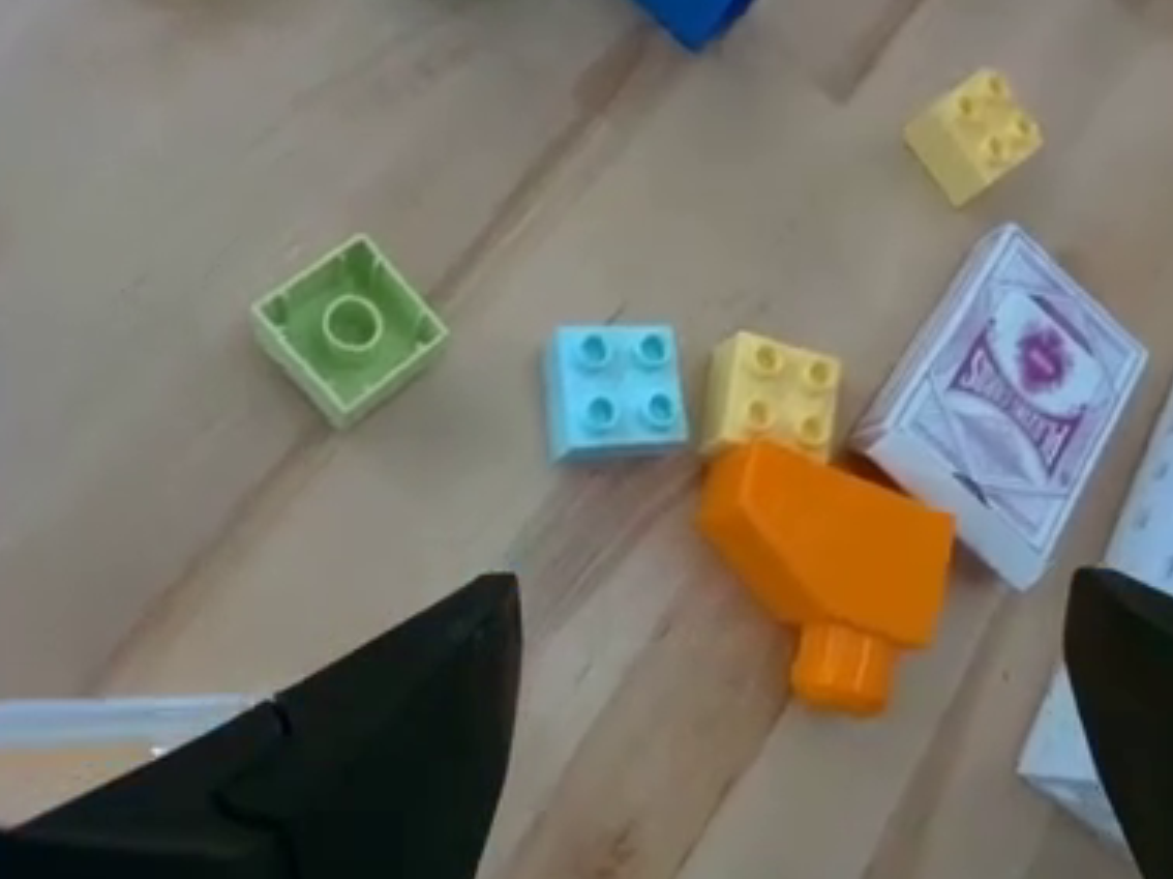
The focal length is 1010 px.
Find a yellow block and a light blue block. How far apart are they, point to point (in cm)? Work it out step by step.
Yellow block: at (972, 135), depth ≈ 32.4 cm
Light blue block: at (609, 361), depth ≈ 25.5 cm
Offset across the image ≈ 13.5 cm
Depth offset = 32.4 − 25.5 = 6.9 cm
Straight-line distance = √(offset across the image² + depth offset²) = √(13.5² + 6.9²) = 15.2 cm
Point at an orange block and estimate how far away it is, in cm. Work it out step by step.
Location: (836, 548)
Opposite edges: (706, 536), (932, 631)
Size in pixels = √((932 − 706)² + (631 − 536)²) = 245 px
Physical size ≈ 6.4 cm
Distance = focal length × physical size ÷ size in pixels = 1010 × 6.4 ÷ 245 = 26.4 cm
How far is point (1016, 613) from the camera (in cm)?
31.0
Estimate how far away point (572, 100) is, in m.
0.292
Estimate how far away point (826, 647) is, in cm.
25.9
